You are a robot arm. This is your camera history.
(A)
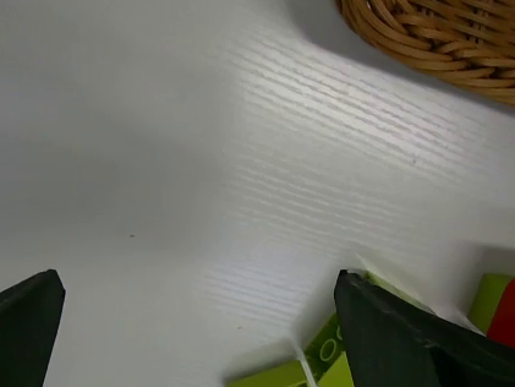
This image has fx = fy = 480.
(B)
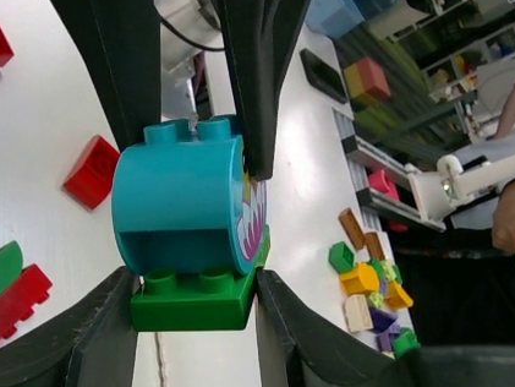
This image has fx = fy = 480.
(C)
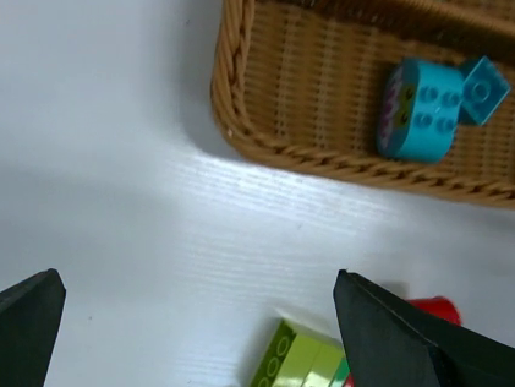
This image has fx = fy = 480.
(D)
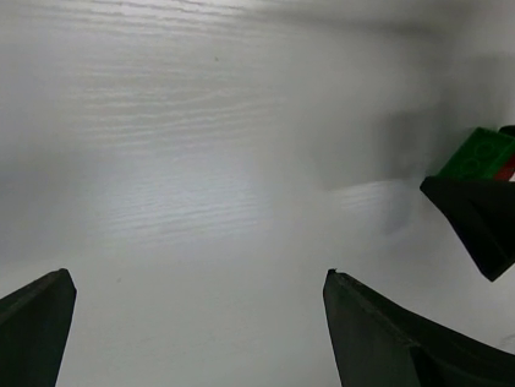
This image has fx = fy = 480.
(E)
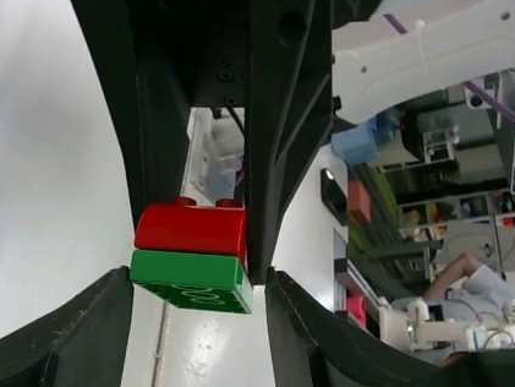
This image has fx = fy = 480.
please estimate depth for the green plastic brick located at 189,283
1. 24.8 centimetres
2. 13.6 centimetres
2

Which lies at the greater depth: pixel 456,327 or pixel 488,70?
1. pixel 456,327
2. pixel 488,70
1

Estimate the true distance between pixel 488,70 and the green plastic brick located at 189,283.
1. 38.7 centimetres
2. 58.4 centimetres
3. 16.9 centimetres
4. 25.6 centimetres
1

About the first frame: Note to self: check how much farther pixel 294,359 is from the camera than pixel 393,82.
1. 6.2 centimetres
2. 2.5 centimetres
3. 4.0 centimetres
3

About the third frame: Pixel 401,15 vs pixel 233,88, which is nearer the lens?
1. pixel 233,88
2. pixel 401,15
1

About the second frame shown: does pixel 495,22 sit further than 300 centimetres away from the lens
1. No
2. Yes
2

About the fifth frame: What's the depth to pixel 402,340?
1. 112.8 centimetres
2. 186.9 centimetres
1

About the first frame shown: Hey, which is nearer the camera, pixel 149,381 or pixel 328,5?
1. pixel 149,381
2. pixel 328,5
2

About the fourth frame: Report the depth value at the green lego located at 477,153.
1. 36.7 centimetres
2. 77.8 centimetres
1

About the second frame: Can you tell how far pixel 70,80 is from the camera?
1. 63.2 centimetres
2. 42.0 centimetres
2

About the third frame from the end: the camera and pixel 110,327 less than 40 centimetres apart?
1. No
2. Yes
2

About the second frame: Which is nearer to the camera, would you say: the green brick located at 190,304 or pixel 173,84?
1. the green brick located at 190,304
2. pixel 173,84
1

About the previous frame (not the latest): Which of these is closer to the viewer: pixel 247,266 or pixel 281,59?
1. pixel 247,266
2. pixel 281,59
2

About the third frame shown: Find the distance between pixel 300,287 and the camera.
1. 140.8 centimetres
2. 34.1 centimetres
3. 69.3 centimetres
2

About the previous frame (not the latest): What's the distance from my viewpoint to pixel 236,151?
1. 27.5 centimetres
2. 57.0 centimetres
1

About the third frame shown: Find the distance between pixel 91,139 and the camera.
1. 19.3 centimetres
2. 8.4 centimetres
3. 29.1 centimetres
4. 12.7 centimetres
3

